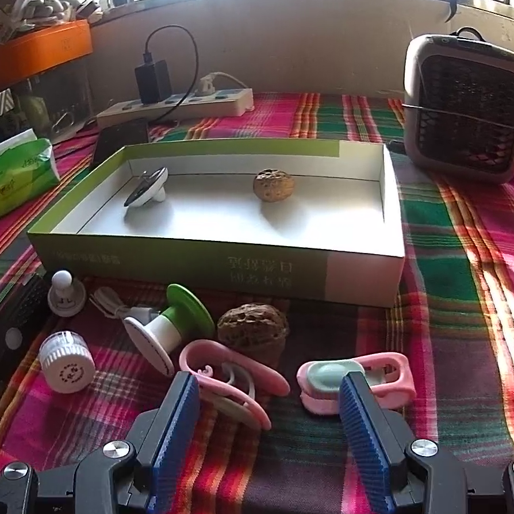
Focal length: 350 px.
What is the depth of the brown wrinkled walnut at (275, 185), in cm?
25.6
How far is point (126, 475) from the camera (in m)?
0.07
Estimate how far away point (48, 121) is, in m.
0.50
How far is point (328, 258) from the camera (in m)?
0.17
